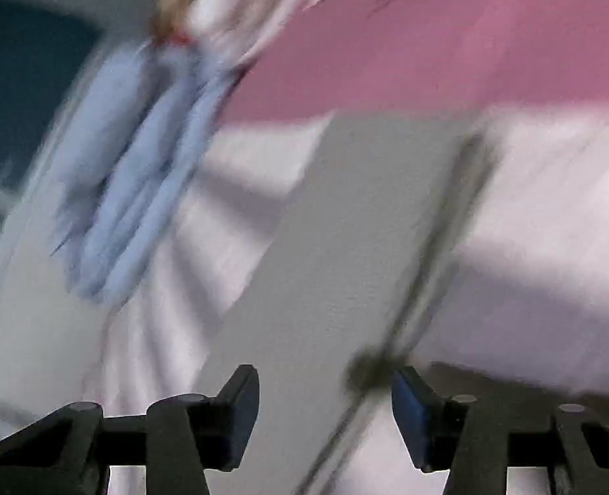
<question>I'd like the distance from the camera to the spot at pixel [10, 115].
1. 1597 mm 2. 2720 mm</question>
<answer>1</answer>
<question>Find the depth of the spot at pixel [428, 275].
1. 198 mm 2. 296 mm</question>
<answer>1</answer>
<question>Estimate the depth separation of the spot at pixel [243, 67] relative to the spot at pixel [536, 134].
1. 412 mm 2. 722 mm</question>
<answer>2</answer>
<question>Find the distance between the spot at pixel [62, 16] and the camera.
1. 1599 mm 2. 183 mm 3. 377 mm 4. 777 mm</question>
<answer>1</answer>
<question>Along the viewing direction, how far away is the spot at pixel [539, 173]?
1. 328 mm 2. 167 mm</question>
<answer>2</answer>
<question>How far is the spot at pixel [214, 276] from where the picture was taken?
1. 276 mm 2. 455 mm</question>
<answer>2</answer>
